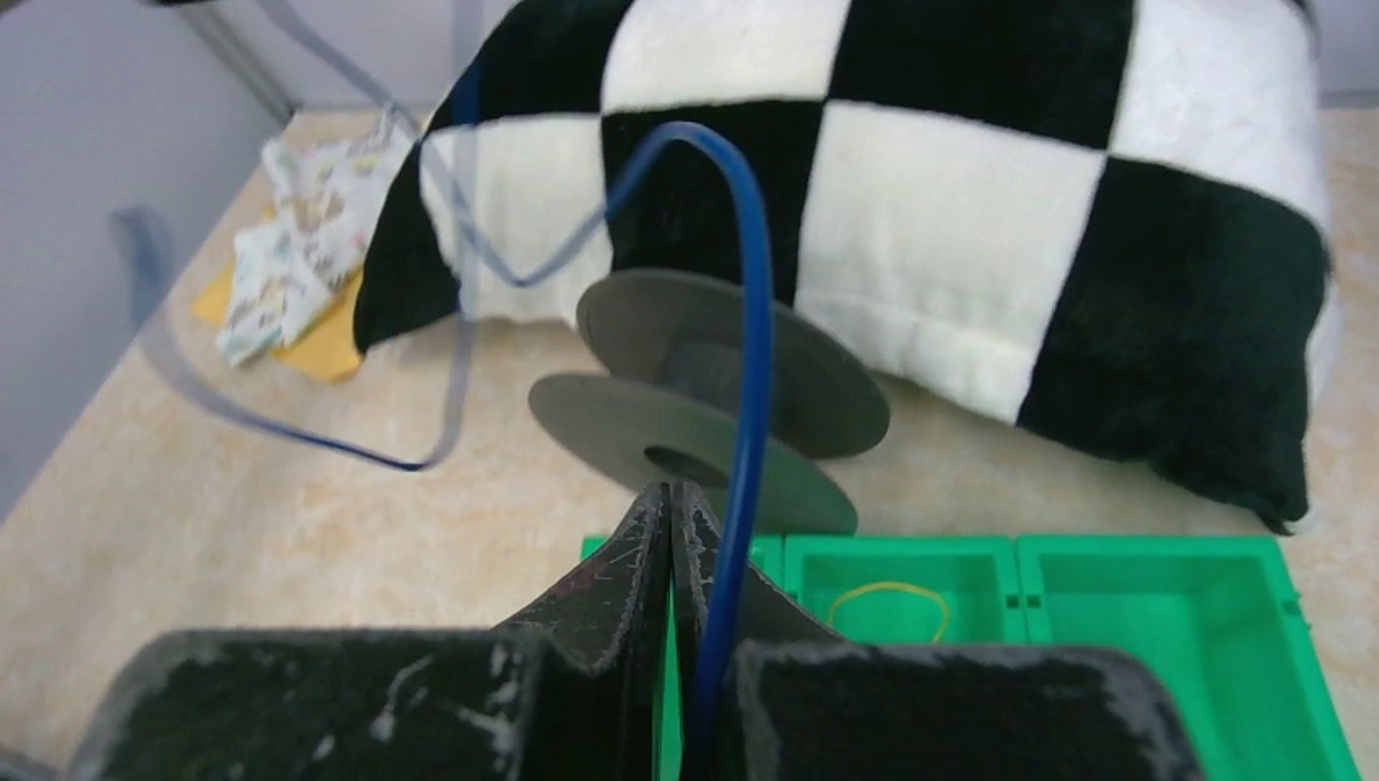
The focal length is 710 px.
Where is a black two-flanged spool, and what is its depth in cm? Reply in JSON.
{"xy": [644, 422], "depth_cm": 36.0}
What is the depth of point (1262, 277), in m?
0.340
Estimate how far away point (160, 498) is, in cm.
62.3
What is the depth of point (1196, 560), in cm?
35.3
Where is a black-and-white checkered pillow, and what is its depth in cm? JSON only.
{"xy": [1036, 161], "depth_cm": 36.4}
